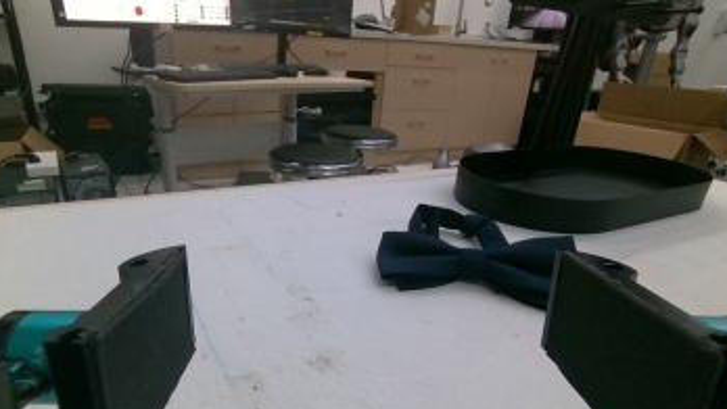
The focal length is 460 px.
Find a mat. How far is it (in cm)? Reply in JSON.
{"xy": [583, 186], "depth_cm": 51.6}
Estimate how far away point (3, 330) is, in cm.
7.6
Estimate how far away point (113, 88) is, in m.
2.324
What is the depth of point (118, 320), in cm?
7.0
